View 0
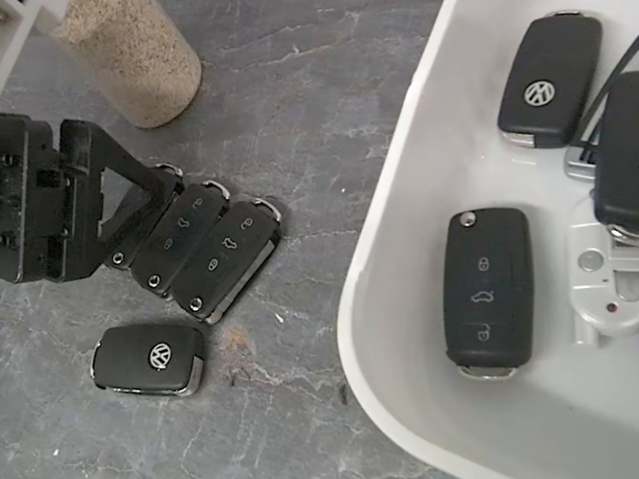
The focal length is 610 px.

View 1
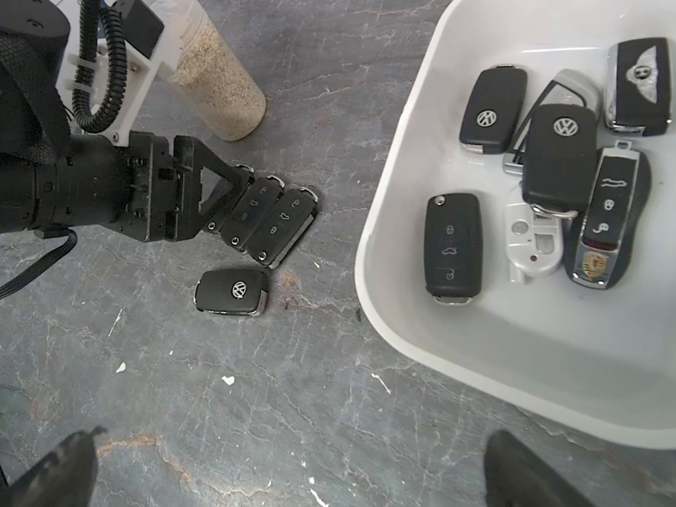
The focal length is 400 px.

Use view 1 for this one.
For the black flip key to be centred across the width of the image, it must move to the left.
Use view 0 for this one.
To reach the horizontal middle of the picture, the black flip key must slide left.
